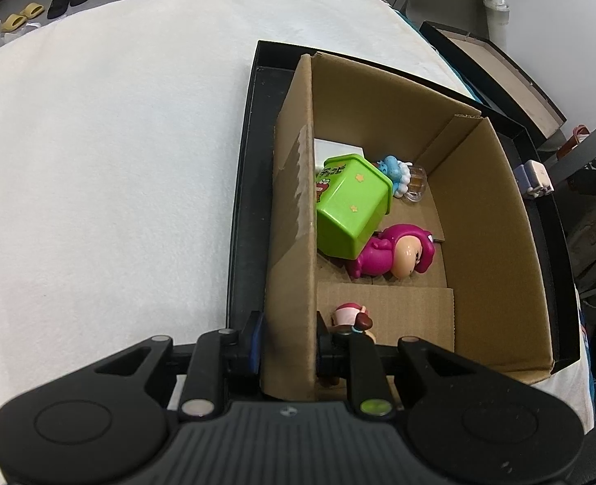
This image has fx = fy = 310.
**what depth is the green toy box at pixel (350, 204) at
Give it in m.**
I'd estimate 0.179 meters.

**Estimate how far from the lens the pink doll at pixel (397, 253) is. Give it in m.**
Around 0.202 meters.

**The white bed at pixel (107, 157) is less than 0.1 meters from camera, true?**
Nope

